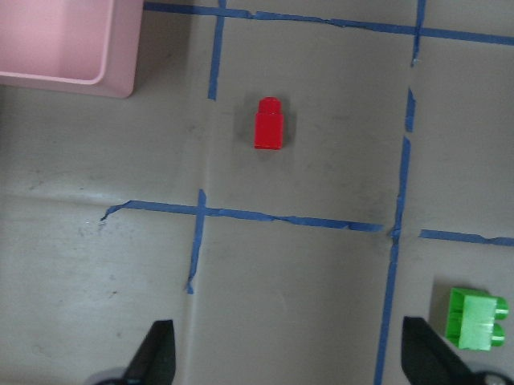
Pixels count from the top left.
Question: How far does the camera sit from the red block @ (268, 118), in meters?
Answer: 0.416 m.

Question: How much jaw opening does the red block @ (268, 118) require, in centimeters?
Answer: 3.0 cm.

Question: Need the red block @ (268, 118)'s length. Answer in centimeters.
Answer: 5.9 cm.

